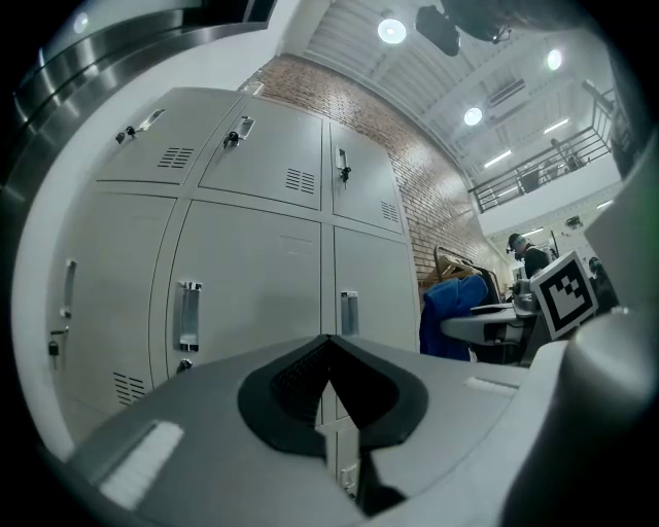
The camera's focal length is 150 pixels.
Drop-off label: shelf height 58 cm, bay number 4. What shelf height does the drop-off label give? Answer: The label gives a shelf height of 58 cm.
Determine whether the spot at (x=244, y=126) is positioned farther from the camera than the spot at (x=243, y=213). True or false? Answer: True.
Need the closer of the spot at (x=256, y=182) and the spot at (x=446, y=170) to the camera. Answer: The spot at (x=256, y=182).
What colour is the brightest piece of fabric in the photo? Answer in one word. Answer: Blue
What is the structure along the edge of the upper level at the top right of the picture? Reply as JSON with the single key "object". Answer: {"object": "railing"}
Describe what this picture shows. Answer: A wide, fisheye view from a gripper facing a bank of pale metal lockers with handles and keys, in a high-ceilinged room with a brick wall, a railed upper level and a person in the background.
